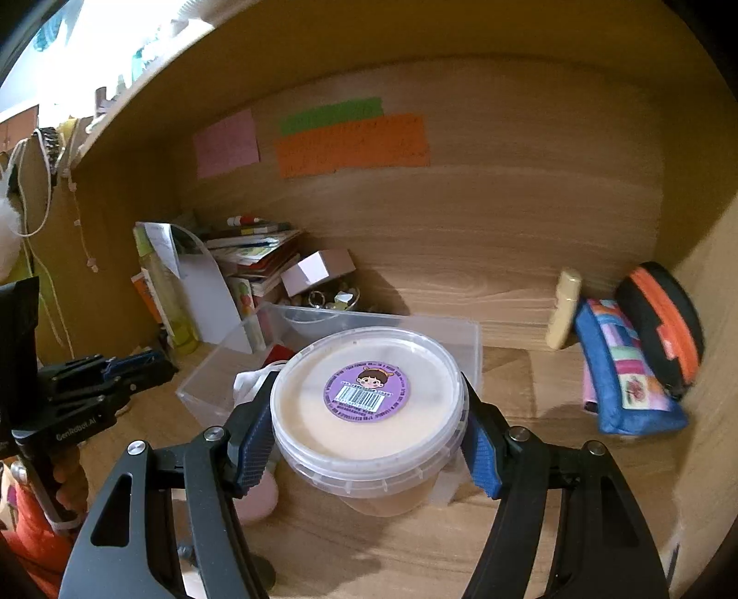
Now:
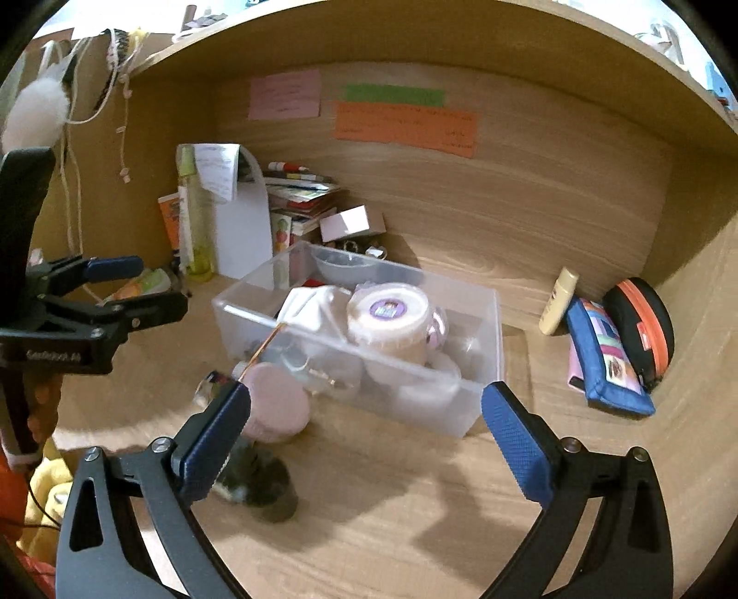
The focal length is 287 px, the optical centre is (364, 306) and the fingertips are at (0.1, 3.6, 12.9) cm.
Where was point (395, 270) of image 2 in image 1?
[361, 319]
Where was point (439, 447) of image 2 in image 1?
[421, 516]
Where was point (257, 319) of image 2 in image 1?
[212, 408]
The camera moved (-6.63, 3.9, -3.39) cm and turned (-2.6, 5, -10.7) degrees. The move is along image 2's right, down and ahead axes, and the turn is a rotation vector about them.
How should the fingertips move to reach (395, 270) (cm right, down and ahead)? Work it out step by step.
Match in image 1: (361, 319)
Lens distortion: small
Without the rotation = (361, 319) rotated by (2.6, -5, 10.7) degrees = (335, 303)
Shift in x = 335 - 395 = -60 px
Pixels from centre = 335 - 364 = -29 px
Depth = (focal length × move right - pixels from centre × move ahead) / shift = (287 × (-6.63) - (-29) × (-3.39)) / (-60) = (-1902.81 - 98.31) / (-60) = -2001.12 / (-60) = 33.4 cm
Right of the camera = (x - centre x) × depth / focal length = (395 - 364) × 33.4 / 287 = 3.6 cm
Down from the camera = (y - centre y) × depth / focal length = (270 - 306) × 33.4 / 287 = -4.2 cm
From the fingertips = (right, down, depth) - fingertips = (3.6, -4.2, 33.4) - (0.1, 3.6, 12.9) = (3.5, -7.8, 20.5) cm
Would closing now pinch that exact spot? no
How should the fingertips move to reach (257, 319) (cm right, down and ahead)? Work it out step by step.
Match in image 1: (212, 408)
Lens distortion: too large to triangulate
Depth by eye ≈ 22.8 cm
Right of the camera ≈ -9.0 cm
Down from the camera ≈ 1.1 cm
From the fingertips = (right, down, depth) - fingertips = (-9.0, 1.1, 22.8) - (0.1, 3.6, 12.9) = (-9.1, -2.5, 9.9) cm
Would closing now pinch that exact spot? no
